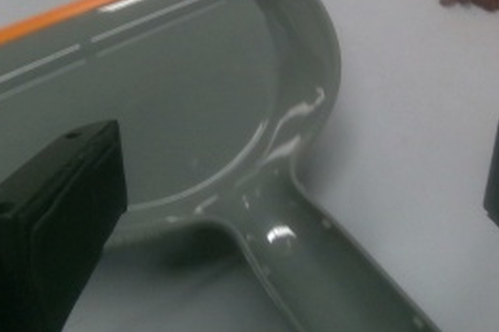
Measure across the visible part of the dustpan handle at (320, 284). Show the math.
Physical size ≈ 3.5 cm
Endpoints: (287, 316), (358, 248)
Size in pixels = √((358 - 287)² + (316 - 248)²) = 98 px
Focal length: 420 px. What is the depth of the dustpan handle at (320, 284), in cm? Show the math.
Depth = focal length × physical size / size in pixels = 420 × 3.5 / 98 = 15.0 cm
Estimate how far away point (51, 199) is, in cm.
6.4
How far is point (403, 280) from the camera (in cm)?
14.9
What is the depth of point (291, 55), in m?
0.205
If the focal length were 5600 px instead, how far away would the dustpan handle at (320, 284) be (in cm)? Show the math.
Depth = focal length × physical size / size in pixels = 5600 × 3.5 / 98 = 200.0 cm
